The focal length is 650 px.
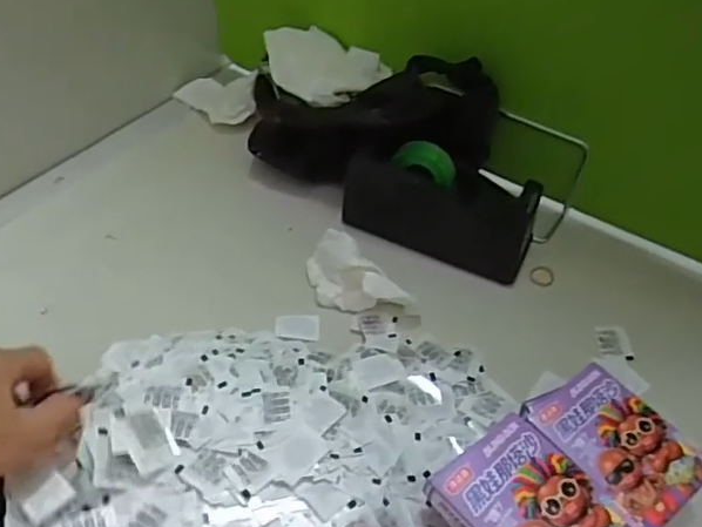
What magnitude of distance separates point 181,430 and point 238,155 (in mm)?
291

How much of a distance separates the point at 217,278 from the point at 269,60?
0.647 feet

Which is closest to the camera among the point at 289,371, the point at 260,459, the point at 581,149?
the point at 260,459

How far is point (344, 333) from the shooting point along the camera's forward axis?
1.544ft

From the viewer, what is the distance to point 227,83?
670 mm

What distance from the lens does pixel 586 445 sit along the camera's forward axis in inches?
14.91

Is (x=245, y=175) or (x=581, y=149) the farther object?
(x=245, y=175)

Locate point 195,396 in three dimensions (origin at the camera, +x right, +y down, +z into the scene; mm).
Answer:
(-95, 81, 398)

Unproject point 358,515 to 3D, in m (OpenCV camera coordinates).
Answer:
(0.004, 0.142, 0.364)

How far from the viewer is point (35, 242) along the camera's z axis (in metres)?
0.51

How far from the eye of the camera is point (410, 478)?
0.39m

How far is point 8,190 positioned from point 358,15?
0.40 metres

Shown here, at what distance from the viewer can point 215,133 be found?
0.61 m

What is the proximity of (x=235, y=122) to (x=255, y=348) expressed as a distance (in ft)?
0.87

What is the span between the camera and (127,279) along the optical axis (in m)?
0.50

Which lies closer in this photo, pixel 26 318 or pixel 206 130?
pixel 26 318

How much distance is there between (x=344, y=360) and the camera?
1.452 ft

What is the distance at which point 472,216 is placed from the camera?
517 mm

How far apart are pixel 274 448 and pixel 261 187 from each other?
270mm

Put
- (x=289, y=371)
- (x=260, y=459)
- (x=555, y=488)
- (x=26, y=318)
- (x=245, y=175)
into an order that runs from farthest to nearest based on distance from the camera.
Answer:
1. (x=245, y=175)
2. (x=26, y=318)
3. (x=289, y=371)
4. (x=260, y=459)
5. (x=555, y=488)

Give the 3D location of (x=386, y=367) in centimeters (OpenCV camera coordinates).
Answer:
(2.4, 7.1, 43.9)

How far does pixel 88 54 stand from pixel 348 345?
0.36 m

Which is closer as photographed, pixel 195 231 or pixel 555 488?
pixel 555 488
